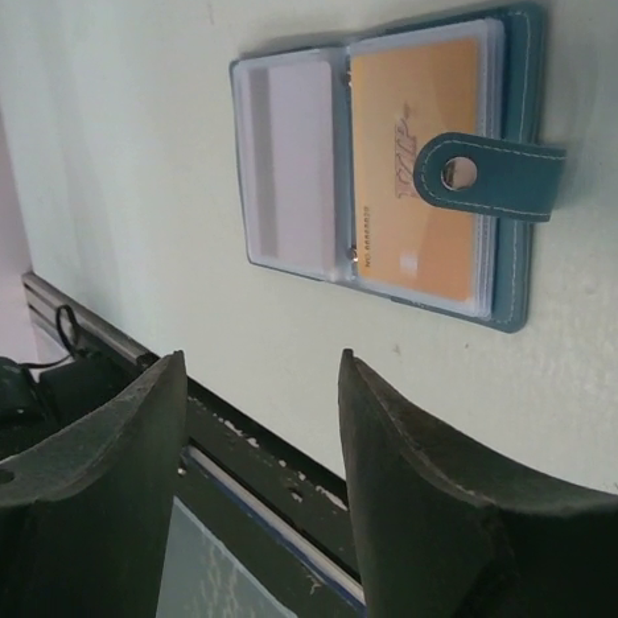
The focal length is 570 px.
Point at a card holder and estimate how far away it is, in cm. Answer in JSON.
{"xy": [481, 173], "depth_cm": 17.4}
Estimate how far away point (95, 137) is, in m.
0.458
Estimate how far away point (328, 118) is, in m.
0.230
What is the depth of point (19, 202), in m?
0.705
